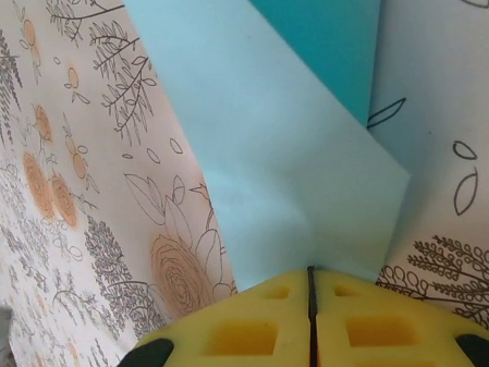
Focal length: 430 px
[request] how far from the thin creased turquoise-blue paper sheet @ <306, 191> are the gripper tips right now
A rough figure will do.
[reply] 3 cm
